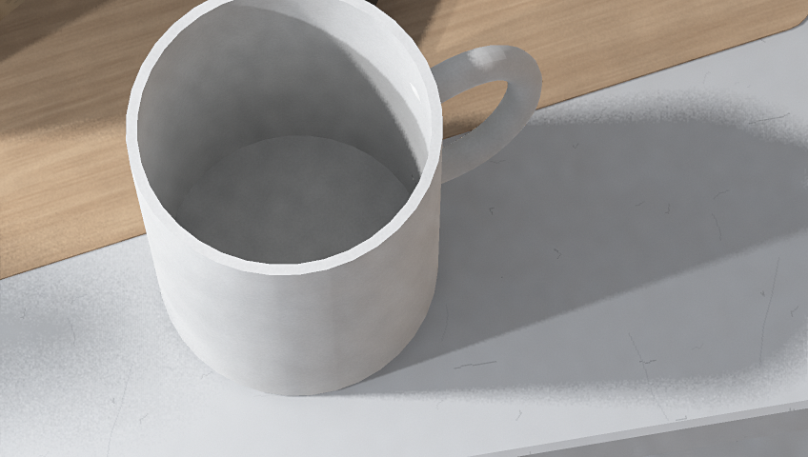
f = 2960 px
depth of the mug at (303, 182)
roughly 89.9 cm
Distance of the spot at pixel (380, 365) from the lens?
roughly 87.9 cm
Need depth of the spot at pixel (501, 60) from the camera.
roughly 81.6 cm
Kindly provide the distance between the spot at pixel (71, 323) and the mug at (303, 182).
roughly 8.2 cm
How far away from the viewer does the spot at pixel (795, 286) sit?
roughly 89.3 cm
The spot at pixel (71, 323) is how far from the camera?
roughly 88.9 cm
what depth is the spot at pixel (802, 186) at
roughly 90.4 cm
